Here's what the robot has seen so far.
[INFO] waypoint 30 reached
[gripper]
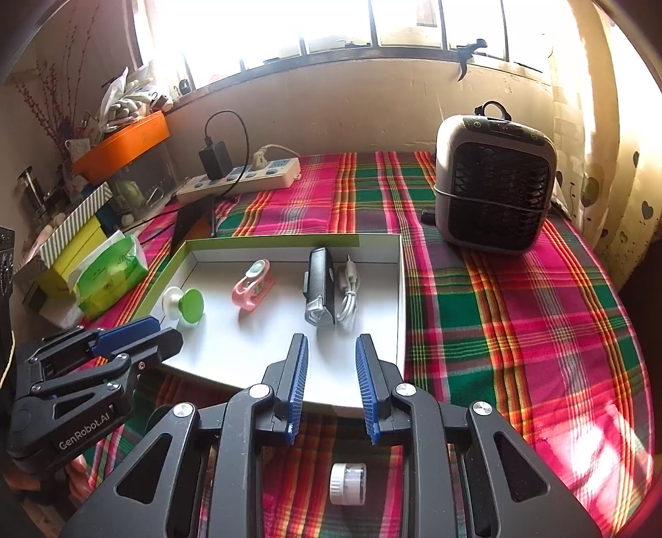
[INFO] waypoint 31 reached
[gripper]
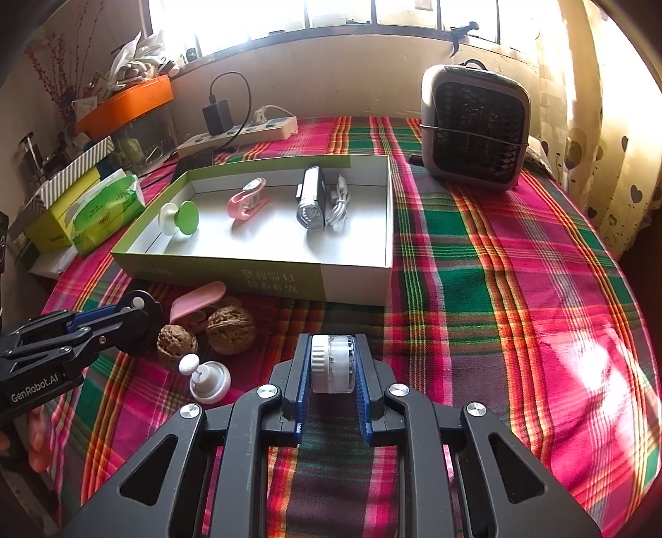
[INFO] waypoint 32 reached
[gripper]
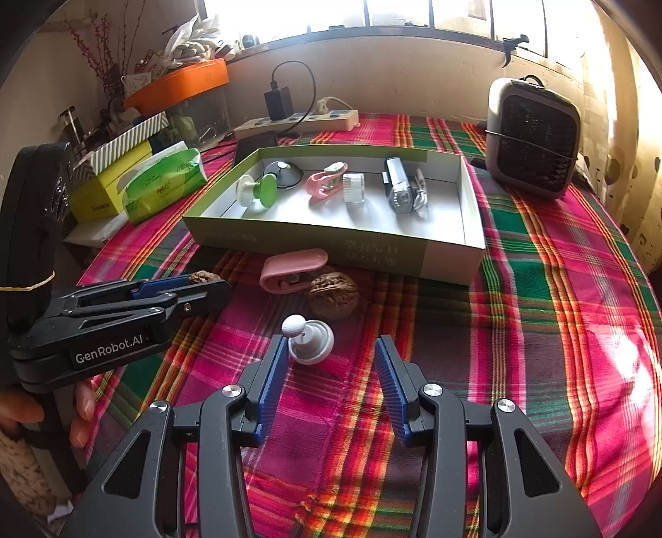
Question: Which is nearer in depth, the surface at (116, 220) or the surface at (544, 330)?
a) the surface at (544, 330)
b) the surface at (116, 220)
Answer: a

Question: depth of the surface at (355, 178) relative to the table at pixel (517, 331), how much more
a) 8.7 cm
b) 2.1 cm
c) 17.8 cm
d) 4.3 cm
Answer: a

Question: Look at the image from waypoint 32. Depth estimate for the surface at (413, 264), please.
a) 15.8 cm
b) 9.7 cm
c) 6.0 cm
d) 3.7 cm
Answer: a

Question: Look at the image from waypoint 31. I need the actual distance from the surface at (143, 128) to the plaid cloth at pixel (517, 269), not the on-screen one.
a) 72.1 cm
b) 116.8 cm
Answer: a

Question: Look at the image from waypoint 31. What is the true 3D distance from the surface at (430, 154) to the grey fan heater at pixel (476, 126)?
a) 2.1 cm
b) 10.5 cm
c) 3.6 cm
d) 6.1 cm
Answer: d

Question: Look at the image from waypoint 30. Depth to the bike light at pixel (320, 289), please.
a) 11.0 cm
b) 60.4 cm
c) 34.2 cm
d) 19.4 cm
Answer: d

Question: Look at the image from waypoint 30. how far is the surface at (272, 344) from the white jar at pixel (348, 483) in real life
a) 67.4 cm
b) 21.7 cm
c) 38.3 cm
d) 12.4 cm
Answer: d

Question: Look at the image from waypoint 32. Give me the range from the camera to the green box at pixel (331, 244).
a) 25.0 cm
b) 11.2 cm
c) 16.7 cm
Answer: c

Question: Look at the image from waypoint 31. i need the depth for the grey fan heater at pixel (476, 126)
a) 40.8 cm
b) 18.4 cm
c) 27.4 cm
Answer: b

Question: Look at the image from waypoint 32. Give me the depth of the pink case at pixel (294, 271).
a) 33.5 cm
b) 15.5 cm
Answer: b

